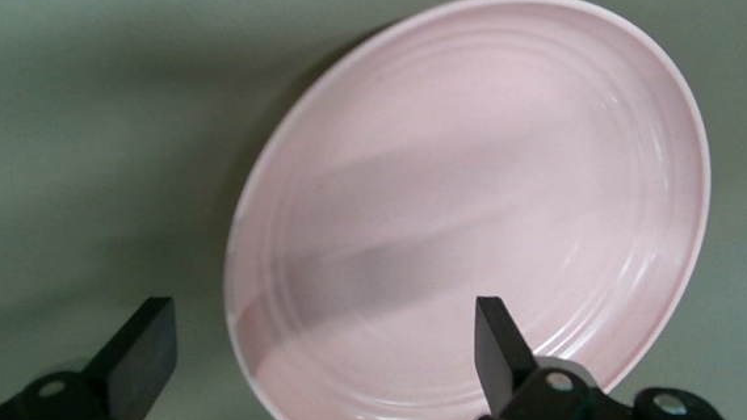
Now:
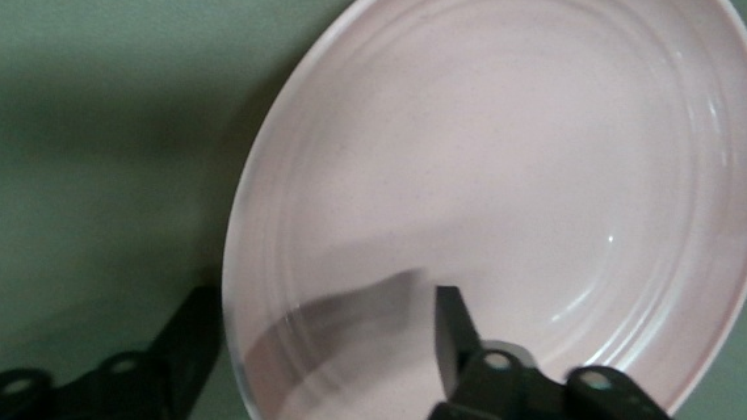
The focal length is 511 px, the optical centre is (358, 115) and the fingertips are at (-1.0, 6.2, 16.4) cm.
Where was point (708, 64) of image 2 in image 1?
[652, 103]
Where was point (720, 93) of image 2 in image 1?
[665, 126]
